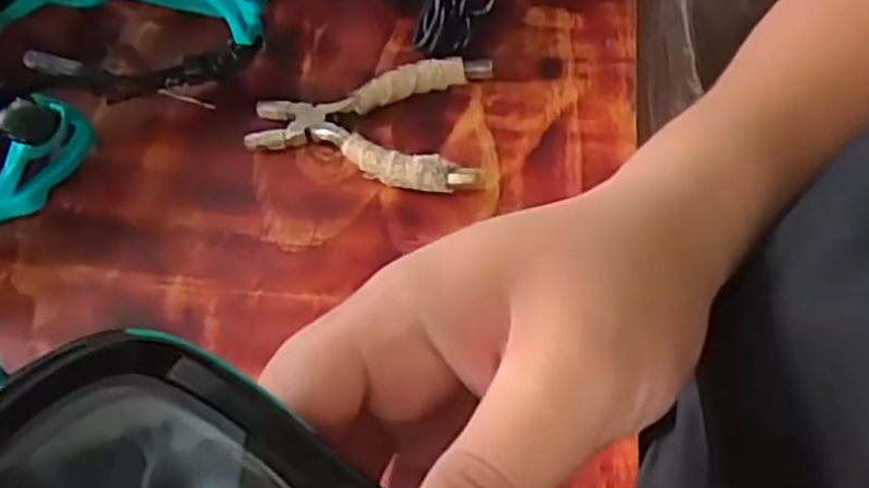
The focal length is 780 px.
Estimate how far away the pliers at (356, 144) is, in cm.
41.8
